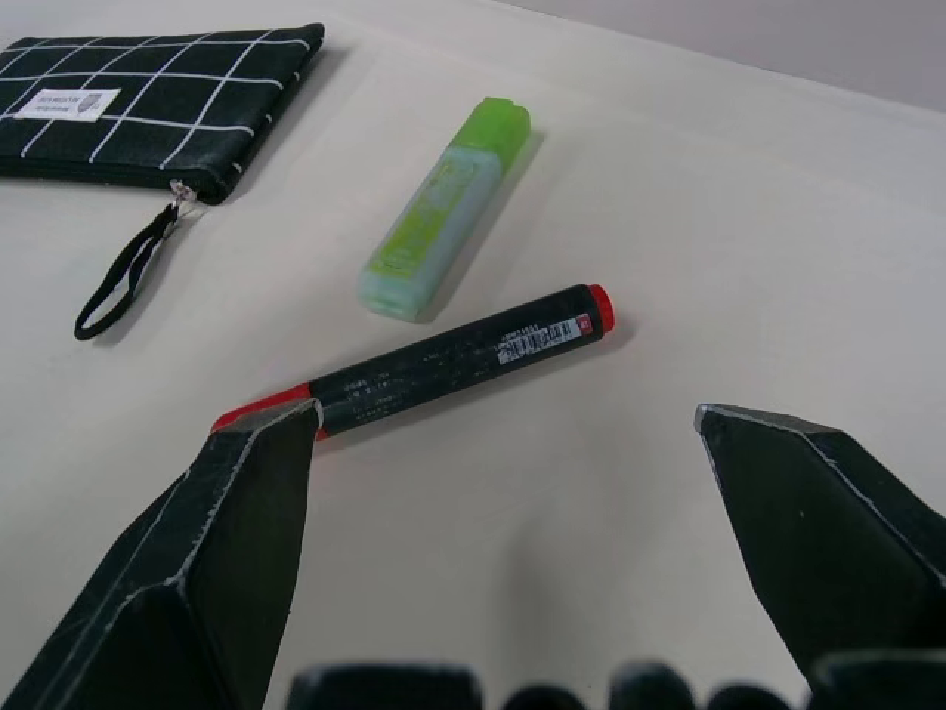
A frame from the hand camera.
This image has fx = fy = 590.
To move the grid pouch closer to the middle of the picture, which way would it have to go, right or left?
right
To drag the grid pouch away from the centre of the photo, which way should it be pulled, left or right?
left
